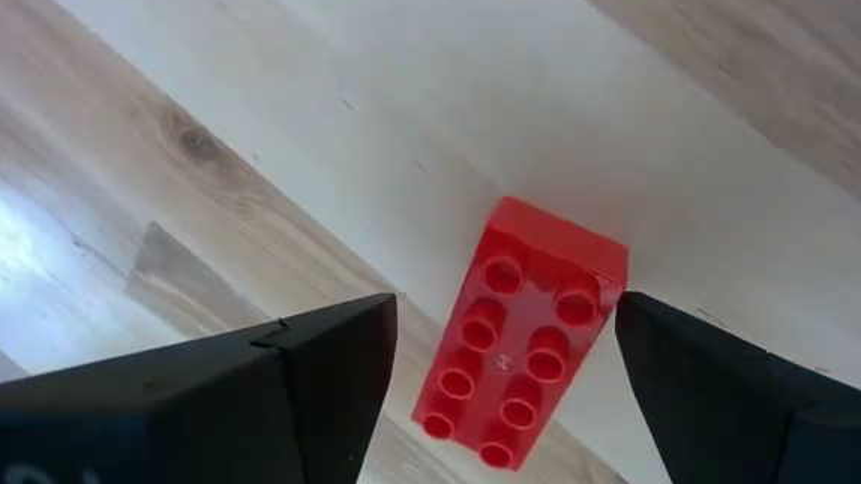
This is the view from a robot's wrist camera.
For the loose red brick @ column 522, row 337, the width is 3.0 cm.
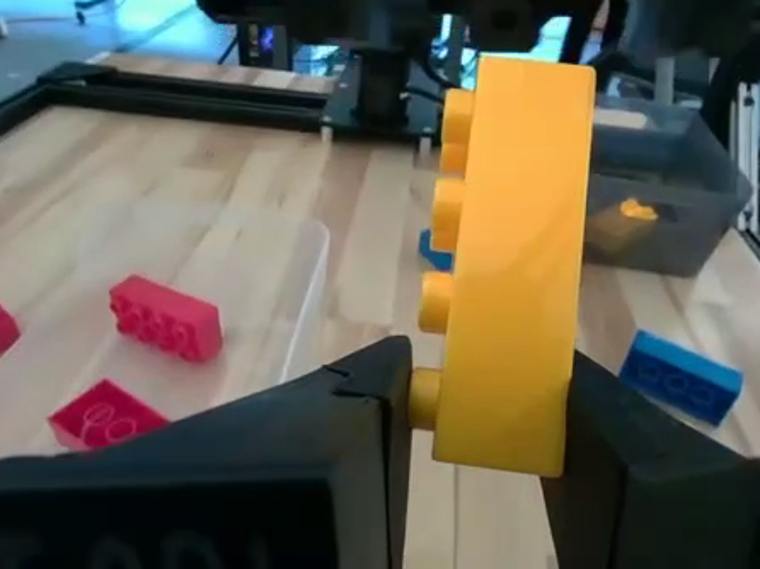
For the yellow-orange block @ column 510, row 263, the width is 2.0 cm.
